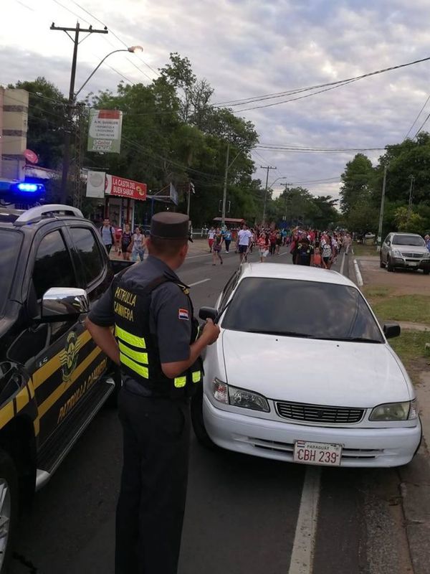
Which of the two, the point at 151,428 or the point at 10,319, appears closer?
the point at 151,428

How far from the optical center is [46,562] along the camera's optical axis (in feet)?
9.27

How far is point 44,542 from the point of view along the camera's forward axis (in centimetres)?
300

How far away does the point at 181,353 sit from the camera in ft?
6.87

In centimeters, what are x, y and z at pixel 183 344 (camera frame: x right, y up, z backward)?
(-12, -22, -209)

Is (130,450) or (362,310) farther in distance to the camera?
(362,310)

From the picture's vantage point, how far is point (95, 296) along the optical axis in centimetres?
436

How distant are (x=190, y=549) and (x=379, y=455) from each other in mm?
1463

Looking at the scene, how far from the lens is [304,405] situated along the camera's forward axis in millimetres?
3625

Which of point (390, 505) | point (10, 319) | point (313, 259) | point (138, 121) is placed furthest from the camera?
point (138, 121)

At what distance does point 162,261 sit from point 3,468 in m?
1.17

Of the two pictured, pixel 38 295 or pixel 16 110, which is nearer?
pixel 38 295

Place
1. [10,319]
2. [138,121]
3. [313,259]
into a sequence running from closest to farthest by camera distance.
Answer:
1. [10,319]
2. [313,259]
3. [138,121]

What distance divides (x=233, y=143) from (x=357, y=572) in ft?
255

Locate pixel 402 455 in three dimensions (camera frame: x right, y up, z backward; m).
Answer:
(1.31, -1.17, -3.71)

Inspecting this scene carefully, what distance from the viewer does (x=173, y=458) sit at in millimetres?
2240

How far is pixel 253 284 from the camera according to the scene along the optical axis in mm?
5371

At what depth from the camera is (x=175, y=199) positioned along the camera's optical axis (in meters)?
46.5

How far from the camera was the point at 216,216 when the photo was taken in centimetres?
7531

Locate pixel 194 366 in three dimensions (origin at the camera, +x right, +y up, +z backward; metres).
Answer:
(-0.09, -0.34, -2.27)

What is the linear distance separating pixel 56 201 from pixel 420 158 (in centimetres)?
3572

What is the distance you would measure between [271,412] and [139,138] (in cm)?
4807

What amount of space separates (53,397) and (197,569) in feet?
4.11
